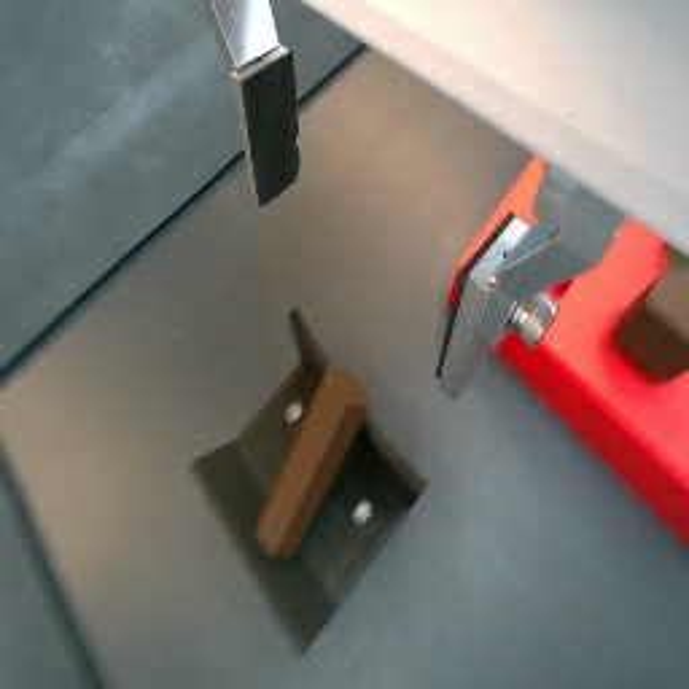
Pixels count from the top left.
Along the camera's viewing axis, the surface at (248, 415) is 337 mm out.
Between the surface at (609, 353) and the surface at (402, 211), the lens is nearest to the surface at (609, 353).
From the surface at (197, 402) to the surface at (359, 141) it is 238 mm.
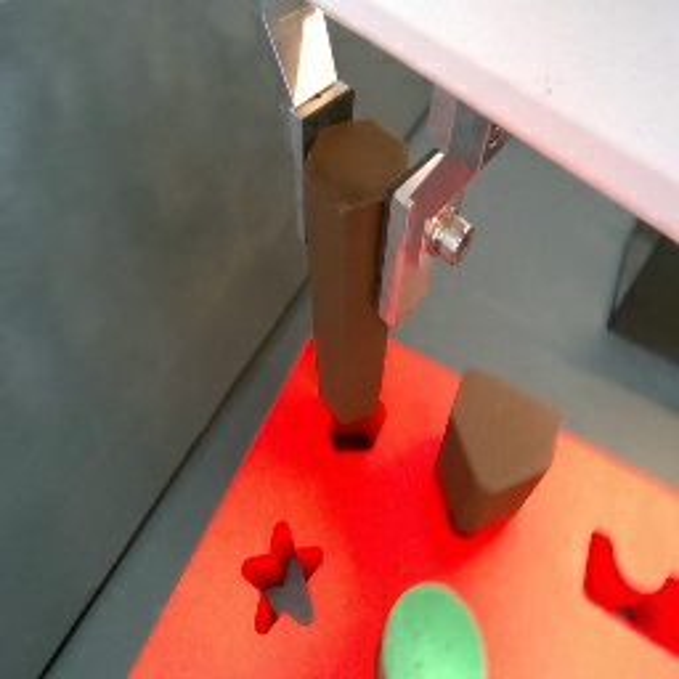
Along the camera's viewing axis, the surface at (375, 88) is 381 mm out.
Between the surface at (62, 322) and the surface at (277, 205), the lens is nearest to the surface at (62, 322).
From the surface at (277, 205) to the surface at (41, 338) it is 167 mm.
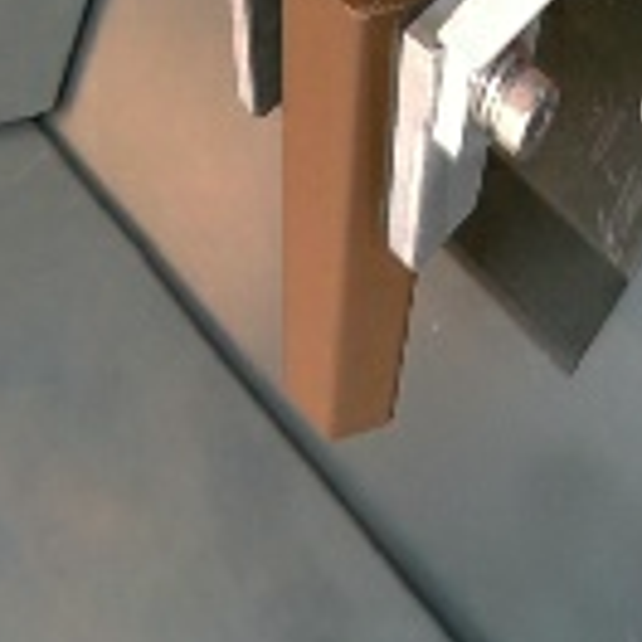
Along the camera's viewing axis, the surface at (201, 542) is 370 mm out.
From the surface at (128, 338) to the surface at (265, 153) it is 104 mm.
